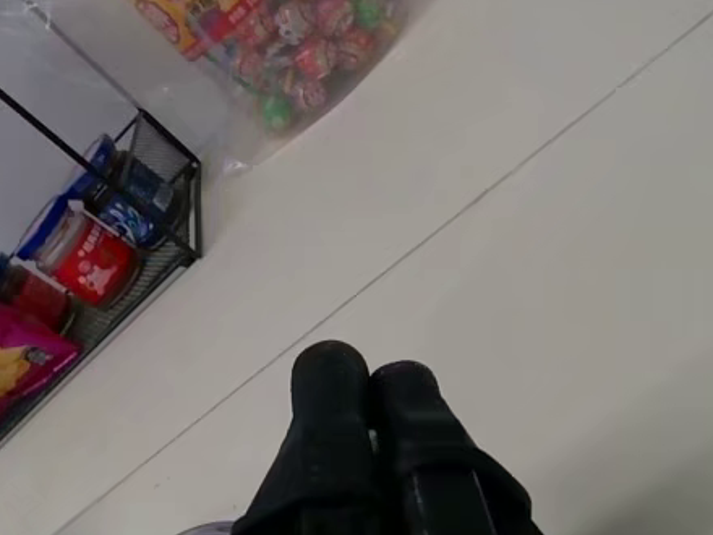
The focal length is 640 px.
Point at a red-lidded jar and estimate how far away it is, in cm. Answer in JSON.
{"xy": [72, 248], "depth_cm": 48.1}
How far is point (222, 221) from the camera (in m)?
0.45
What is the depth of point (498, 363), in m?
0.19
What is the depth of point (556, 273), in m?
0.20
